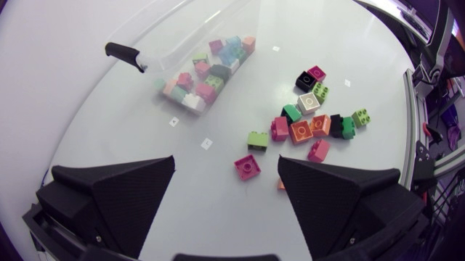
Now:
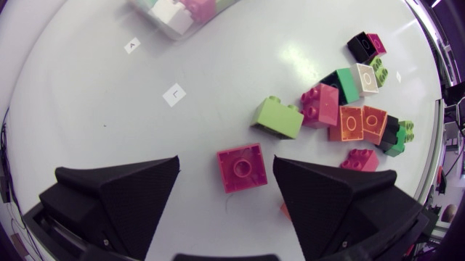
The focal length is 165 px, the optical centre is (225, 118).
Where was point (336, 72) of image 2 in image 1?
[283, 108]
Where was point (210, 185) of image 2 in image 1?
[235, 183]
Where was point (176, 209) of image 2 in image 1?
[219, 202]
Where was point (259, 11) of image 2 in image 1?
[239, 87]
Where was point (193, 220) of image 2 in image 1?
[230, 206]
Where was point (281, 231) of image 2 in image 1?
[283, 202]
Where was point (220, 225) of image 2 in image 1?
[246, 206]
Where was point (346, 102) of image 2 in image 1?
[293, 121]
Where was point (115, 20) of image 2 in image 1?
[155, 106]
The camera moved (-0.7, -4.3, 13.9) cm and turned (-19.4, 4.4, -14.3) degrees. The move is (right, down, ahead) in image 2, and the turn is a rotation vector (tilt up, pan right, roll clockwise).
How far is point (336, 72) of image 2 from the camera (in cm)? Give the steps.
Same point in image 1: (283, 108)
Lens distortion: too large to triangulate
Depth by eye ~ 11.7 cm
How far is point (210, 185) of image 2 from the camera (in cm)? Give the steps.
Same point in image 1: (235, 183)
Lens distortion: too large to triangulate
Depth by eye ~ 13.3 cm
